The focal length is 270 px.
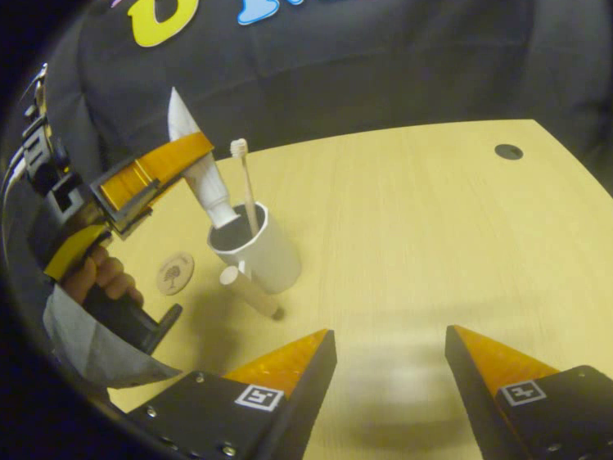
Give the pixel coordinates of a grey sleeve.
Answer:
(83, 344)

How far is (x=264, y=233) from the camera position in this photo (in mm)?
282

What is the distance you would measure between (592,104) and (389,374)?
31.86 inches

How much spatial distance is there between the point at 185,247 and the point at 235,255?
26.0cm

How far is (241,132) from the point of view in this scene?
2.273 feet

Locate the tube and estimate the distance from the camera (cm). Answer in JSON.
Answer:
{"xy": [209, 185], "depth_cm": 21.8}

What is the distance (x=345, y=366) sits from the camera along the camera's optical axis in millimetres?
237

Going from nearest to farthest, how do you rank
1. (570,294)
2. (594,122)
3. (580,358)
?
(580,358) < (570,294) < (594,122)

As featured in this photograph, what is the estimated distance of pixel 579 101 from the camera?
0.959 feet

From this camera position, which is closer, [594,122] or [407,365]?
[407,365]

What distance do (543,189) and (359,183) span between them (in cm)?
30.7

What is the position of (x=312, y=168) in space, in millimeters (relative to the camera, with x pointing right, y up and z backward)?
(8, 138, -510)

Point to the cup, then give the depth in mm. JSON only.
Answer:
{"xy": [259, 254], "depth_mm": 283}

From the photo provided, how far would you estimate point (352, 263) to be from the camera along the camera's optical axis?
12.77 inches

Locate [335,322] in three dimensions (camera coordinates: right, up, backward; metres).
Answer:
(0.026, -0.117, -0.277)

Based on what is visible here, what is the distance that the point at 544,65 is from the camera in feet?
0.93

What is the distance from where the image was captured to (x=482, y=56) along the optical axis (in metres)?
0.34

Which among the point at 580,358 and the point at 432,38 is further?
the point at 432,38

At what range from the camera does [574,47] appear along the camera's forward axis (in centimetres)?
19.5

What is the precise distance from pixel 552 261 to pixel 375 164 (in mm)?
347
